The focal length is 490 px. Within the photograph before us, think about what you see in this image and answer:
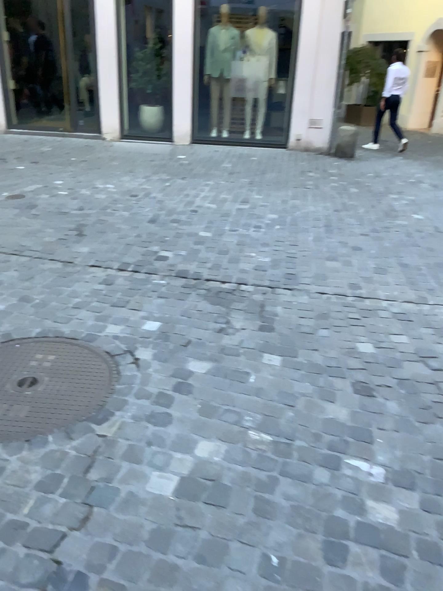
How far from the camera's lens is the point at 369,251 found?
391 cm

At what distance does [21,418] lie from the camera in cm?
191

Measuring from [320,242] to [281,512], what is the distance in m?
2.79

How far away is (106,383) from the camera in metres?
2.16

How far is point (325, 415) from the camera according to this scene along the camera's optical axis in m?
2.03

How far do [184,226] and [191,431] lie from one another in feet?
8.41

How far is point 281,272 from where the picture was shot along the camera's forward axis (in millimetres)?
3443

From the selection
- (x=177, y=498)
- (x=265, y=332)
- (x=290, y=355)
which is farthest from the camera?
(x=265, y=332)

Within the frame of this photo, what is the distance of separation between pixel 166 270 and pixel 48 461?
1.83 m

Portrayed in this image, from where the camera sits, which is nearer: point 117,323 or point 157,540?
point 157,540

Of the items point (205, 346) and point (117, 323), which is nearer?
point (205, 346)

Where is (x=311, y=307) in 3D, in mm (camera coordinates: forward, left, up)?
(2971, -548, -109)

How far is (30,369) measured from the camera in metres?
2.22

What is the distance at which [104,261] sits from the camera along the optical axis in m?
3.47

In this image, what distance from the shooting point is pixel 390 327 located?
2773 mm

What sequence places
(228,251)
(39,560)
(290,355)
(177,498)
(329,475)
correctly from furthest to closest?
(228,251) > (290,355) > (329,475) > (177,498) > (39,560)

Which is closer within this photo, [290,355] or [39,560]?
[39,560]

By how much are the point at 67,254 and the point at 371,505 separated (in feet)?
8.90

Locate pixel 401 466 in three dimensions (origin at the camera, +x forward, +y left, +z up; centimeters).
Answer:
(178, -65, -64)

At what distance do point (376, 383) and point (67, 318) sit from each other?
1.63 metres

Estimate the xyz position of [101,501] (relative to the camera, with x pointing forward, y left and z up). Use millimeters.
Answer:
(1564, 378, -673)

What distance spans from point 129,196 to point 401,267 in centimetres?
269

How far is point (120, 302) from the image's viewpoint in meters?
2.88
